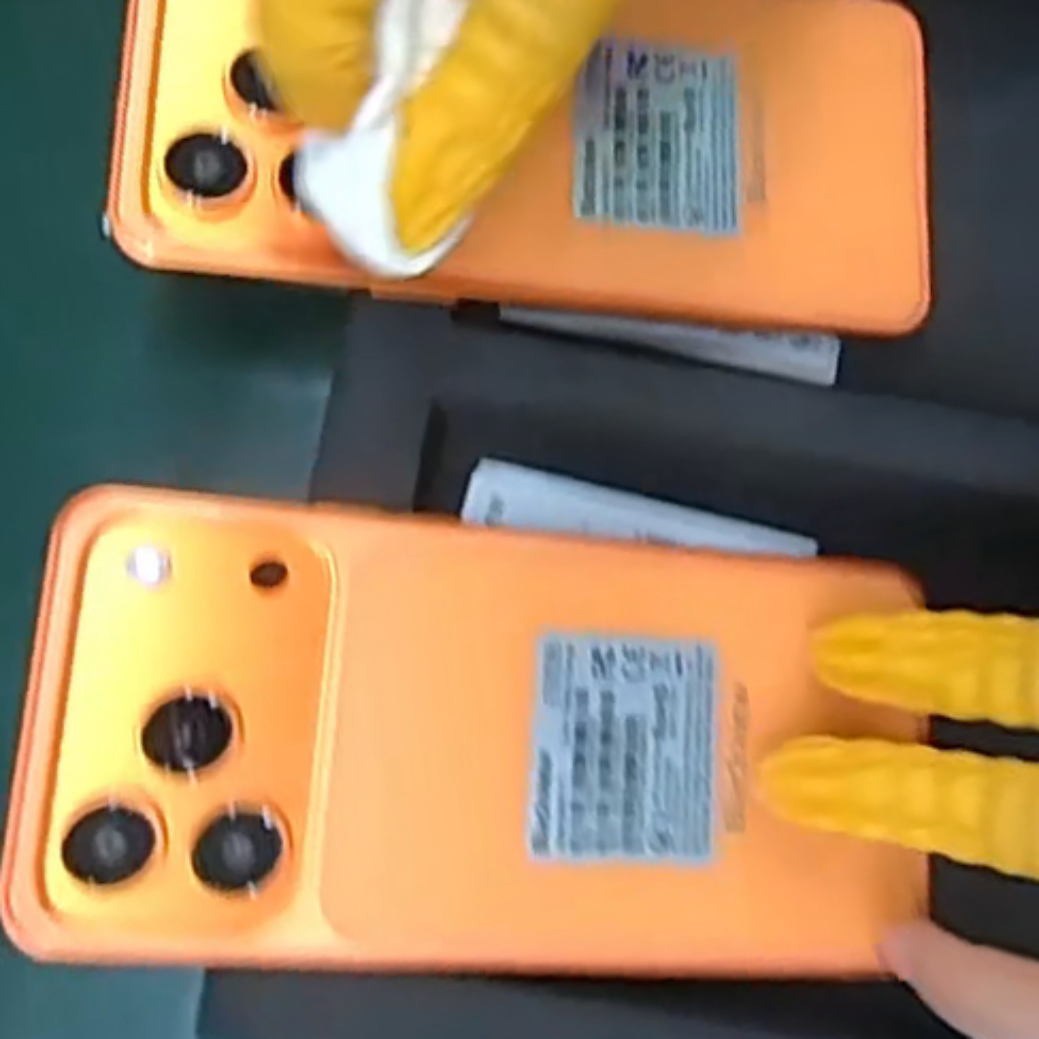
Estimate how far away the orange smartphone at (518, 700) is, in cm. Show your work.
Edge pixels: (22, 706), (922, 735)
Real size parallel to the image plane ≈ 16.0 cm
Size in the image = √((922 − 22)² + (735 − 706)²) = 900 px
Focal length ≈ 1270 px
Depth = focal length × real size / size in the image = 1270 × 16.0 / 900 = 22.6 cm
